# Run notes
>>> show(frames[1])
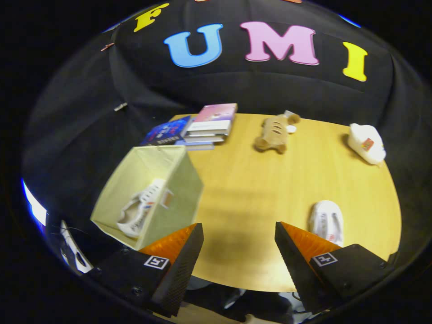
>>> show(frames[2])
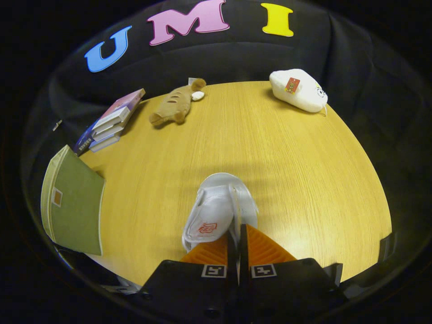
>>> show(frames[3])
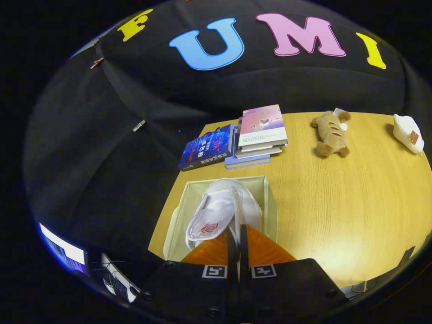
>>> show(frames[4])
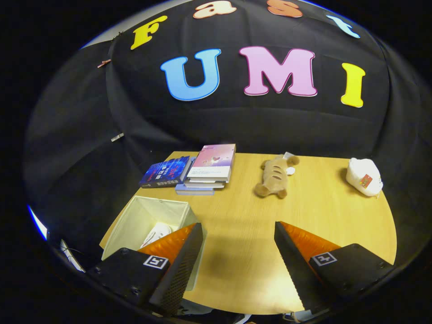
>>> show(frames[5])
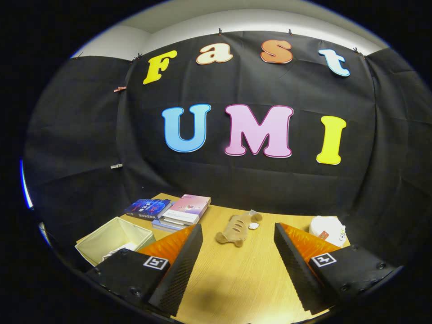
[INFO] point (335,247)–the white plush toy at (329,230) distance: 46.6 centimeters
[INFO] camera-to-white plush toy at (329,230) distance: 35.0 centimeters
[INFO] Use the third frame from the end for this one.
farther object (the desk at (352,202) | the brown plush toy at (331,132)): the brown plush toy
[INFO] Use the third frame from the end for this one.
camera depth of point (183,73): 61.7 centimeters
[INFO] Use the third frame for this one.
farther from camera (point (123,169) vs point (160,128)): point (160,128)
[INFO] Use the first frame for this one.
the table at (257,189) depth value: 40.5 centimeters
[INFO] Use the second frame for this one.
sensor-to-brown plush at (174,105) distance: 40.3 centimeters
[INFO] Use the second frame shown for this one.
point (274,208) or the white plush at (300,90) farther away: the white plush at (300,90)
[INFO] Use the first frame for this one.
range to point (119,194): 36.8 centimeters
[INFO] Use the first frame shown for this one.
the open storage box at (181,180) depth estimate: 33.9 centimeters
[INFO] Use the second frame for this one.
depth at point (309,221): 18.4 centimeters
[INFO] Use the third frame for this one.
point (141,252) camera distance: 66.9 centimeters
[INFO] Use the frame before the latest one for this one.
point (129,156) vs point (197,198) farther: point (129,156)
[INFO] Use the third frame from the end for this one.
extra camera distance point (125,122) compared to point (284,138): 40.3 centimeters
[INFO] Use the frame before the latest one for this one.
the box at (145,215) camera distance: 42.0 centimeters
